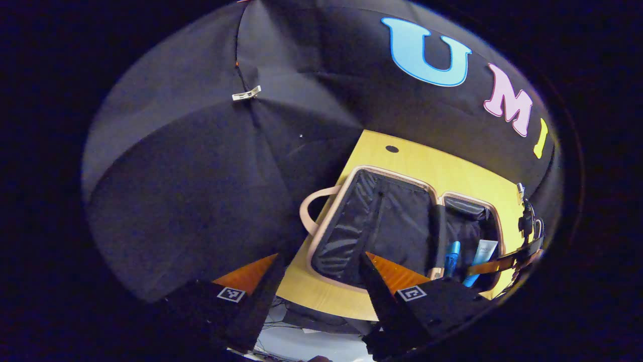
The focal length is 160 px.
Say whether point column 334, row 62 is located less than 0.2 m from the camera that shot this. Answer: No.
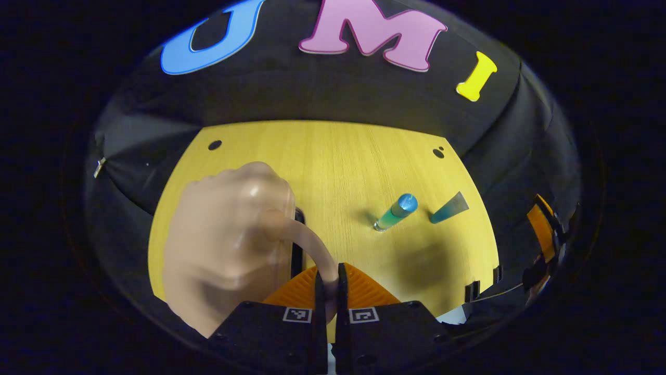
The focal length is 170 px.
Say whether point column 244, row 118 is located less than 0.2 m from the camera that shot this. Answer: No.
